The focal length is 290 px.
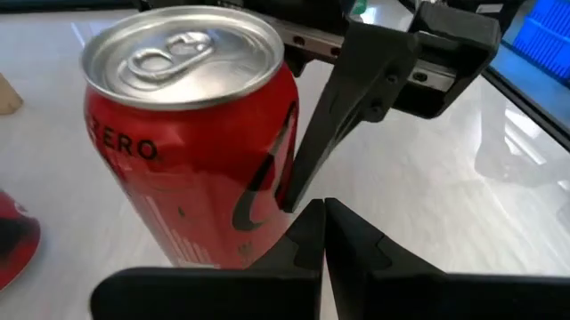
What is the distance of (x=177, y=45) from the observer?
88 mm

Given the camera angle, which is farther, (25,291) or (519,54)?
(519,54)

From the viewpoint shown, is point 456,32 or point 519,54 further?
point 519,54

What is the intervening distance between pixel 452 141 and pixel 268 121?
0.674ft

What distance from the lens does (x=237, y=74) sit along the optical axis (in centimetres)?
8.1

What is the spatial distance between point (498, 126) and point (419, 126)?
69 mm

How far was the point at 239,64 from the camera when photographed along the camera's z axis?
0.084 metres

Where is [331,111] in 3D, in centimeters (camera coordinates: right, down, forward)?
(1.8, -2.1, 11.6)

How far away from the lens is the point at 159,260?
0.166 meters

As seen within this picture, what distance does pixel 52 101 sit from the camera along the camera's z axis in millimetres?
275

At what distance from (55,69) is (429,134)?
392 millimetres

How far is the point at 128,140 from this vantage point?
7.7 cm

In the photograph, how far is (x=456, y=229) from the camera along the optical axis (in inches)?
7.09

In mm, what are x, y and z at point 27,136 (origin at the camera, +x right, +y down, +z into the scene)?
(-219, -23, 240)

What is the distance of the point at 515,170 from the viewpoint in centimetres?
21.4

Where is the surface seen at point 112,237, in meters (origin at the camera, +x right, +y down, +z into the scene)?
(-0.108, 0.046, 0.176)

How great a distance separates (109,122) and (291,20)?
10.3 centimetres

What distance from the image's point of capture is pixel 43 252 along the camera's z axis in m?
0.170

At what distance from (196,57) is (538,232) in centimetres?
22.0

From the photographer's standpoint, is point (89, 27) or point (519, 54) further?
point (519, 54)

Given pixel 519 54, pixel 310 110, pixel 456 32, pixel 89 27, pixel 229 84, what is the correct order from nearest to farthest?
pixel 229 84 < pixel 456 32 < pixel 310 110 < pixel 89 27 < pixel 519 54

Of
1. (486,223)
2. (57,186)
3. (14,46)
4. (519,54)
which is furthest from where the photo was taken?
(519,54)

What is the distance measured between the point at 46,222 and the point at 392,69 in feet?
0.727
